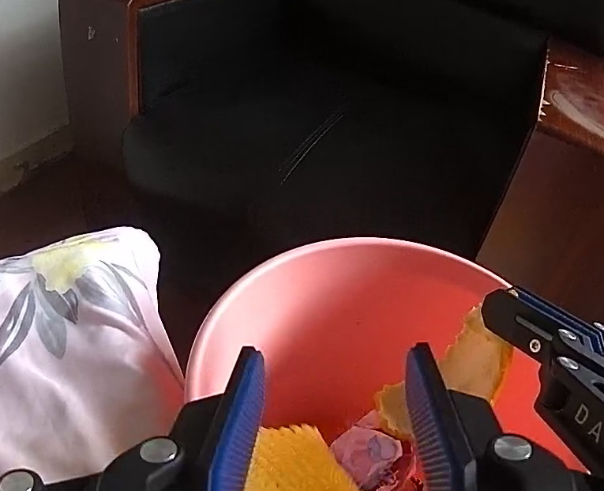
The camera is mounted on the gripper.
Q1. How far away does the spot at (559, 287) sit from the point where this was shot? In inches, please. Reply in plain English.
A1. From the viewpoint of this photo, the spot at (559, 287) is 20.2 inches away.

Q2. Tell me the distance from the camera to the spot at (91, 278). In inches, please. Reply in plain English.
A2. The image puts the spot at (91, 278) at a depth of 11.2 inches.

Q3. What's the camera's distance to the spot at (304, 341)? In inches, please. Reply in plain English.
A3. From the viewpoint of this photo, the spot at (304, 341) is 13.4 inches away.

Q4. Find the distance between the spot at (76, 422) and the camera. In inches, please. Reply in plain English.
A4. The camera is separated from the spot at (76, 422) by 8.9 inches.

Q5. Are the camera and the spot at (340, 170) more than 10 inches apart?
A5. yep

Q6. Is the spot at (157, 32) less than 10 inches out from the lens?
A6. nope

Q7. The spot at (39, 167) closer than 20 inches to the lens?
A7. nope

